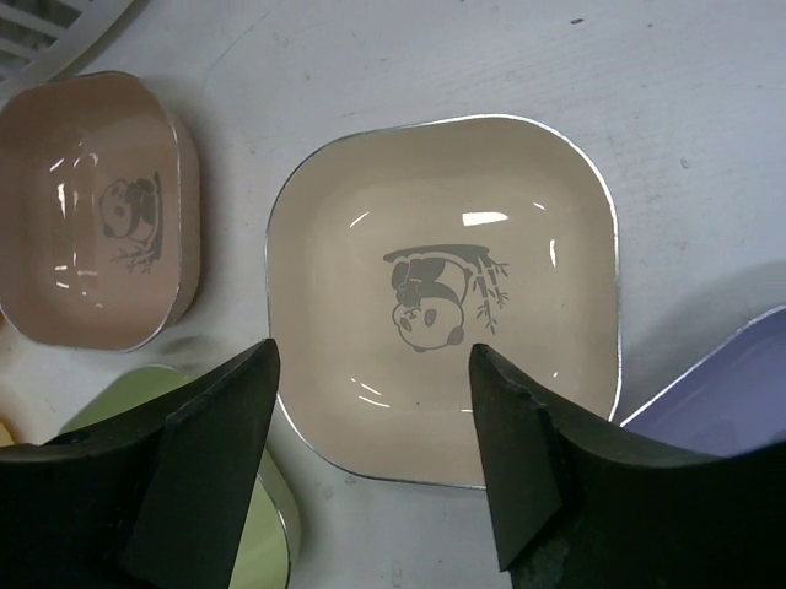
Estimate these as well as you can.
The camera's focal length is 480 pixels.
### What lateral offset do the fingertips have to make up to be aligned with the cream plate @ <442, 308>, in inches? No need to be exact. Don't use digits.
One inch right

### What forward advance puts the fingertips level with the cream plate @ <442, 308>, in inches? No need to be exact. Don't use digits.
Two inches

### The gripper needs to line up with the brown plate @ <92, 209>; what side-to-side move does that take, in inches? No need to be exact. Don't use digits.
Seven inches left

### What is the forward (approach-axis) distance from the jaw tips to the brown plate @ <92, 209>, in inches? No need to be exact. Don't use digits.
Six inches

